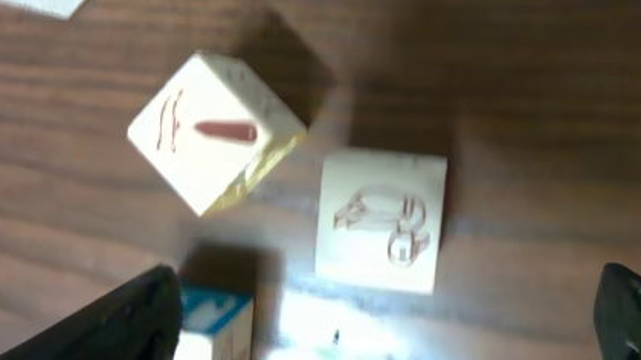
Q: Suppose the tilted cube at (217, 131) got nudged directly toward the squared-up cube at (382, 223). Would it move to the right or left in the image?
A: Right
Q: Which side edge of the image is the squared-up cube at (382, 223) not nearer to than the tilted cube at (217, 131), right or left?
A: Left
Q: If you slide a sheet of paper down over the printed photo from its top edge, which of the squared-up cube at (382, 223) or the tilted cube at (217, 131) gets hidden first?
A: The tilted cube
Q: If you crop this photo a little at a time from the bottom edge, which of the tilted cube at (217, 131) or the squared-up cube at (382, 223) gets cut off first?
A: The squared-up cube
